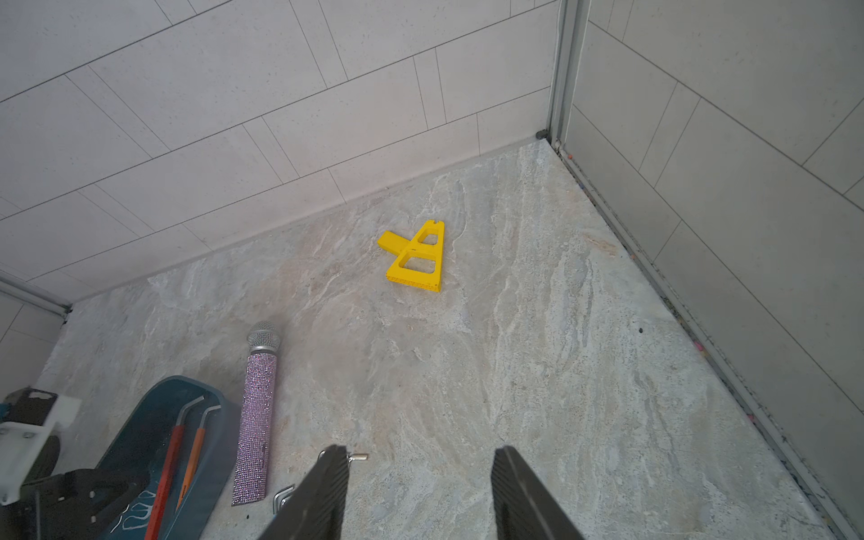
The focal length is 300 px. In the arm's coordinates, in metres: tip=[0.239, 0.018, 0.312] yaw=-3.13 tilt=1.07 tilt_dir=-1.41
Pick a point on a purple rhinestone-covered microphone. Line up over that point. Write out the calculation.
Purple rhinestone-covered microphone: pixel (253, 443)
Spot straight below the gripper: (488, 487)
Offset right in the image ~ -0.310 m
Offset up in the image ~ 0.045 m
Image right, in the arm's axes = (cos(yaw), sin(yaw)) = (cos(-3.13), sin(-3.13)) = (-1.000, -0.012)
Image up, in the arm's axes = (-sin(yaw), cos(yaw)) = (0.012, -1.000)
Move = offset right * image right + offset up * image up = -0.310 * (-1.000, -0.012) + 0.045 * (0.012, -1.000) = (0.311, -0.041) m
Goal = tip + move = (0.239, 0.018) + (0.311, -0.041) = (0.550, -0.023) m
Length of the move = sqrt(0.311**2 + (-0.041)**2) = 0.314 m
Lined up to begin with (within 0.02 m)? 0.314 >= 0.02, so no
